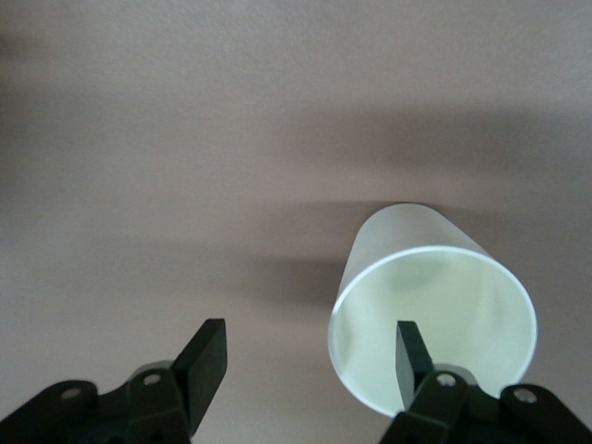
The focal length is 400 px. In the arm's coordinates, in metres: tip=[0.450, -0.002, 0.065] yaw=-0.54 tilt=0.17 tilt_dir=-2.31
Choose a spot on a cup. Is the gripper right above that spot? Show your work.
Cup: pixel (416, 268)
Where the gripper would land: (321, 275)
Error right in the image ≈ 0.054 m
Error up in the image ≈ 0.007 m
Image right, in the arm's axes = (cos(yaw), sin(yaw)) = (cos(-0.54), sin(-0.54)) = (0.858, -0.514)
Image up, in the arm's axes = (-sin(yaw), cos(yaw)) = (0.514, 0.858)
Move = error right × image right + error up × image up = 0.054 × (0.858, -0.514) + 0.007 × (0.514, 0.858) = (0.050, -0.022) m
Goal = tip + move = (0.450, -0.002) + (0.050, -0.022) = (0.500, -0.024) m
Length of the move = √(0.050² + (-0.022)²) = 0.055 m
Lined up (within 0.02 m)? 0.055 ≥ 0.02, so no
